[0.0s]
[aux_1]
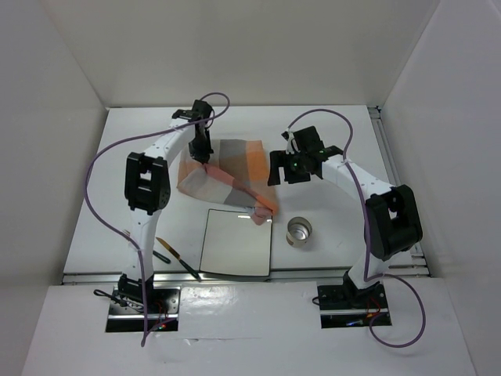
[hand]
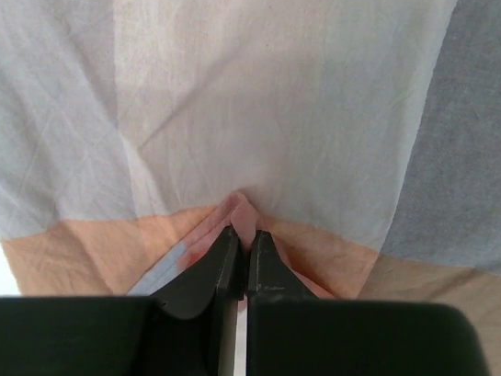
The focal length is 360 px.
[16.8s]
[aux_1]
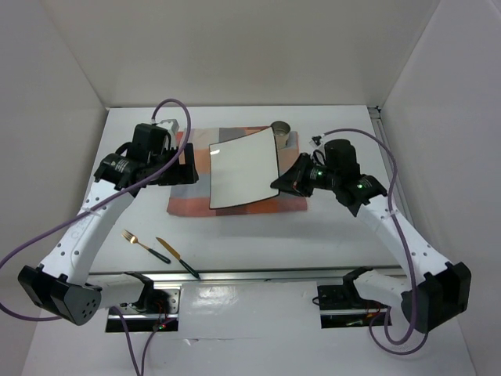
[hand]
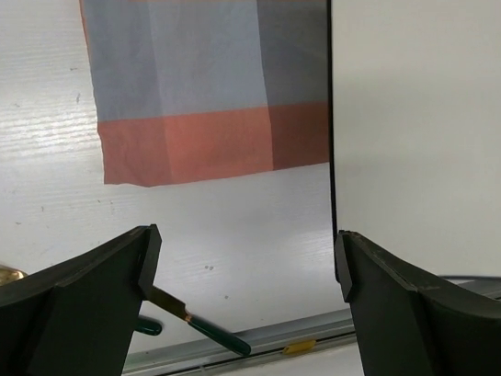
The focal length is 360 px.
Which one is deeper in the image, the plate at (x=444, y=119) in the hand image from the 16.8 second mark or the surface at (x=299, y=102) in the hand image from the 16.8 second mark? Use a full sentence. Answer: Out of the surface at (x=299, y=102) in the hand image from the 16.8 second mark and the plate at (x=444, y=119) in the hand image from the 16.8 second mark, the one further from the camera is the surface at (x=299, y=102) in the hand image from the 16.8 second mark.
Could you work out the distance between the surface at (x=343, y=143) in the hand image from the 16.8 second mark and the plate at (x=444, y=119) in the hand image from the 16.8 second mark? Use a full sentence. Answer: Between the surface at (x=343, y=143) in the hand image from the 16.8 second mark and the plate at (x=444, y=119) in the hand image from the 16.8 second mark, the distance is 60 mm.
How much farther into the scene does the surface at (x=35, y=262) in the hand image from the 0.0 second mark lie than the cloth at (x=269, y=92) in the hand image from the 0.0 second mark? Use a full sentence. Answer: The surface at (x=35, y=262) in the hand image from the 0.0 second mark is more remote from the camera than the cloth at (x=269, y=92) in the hand image from the 0.0 second mark by 41 mm.
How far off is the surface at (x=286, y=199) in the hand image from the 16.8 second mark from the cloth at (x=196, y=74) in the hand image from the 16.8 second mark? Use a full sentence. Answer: The vector from the cloth at (x=196, y=74) in the hand image from the 16.8 second mark to the surface at (x=286, y=199) in the hand image from the 16.8 second mark has a length of 158 mm.
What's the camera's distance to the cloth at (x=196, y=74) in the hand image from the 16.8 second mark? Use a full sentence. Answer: The cloth at (x=196, y=74) in the hand image from the 16.8 second mark has a depth from the camera of 345 mm.
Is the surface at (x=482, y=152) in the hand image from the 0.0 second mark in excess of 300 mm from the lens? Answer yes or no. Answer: No
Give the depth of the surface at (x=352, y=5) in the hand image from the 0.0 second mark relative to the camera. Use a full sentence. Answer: The surface at (x=352, y=5) in the hand image from the 0.0 second mark sits 107 mm from the camera.
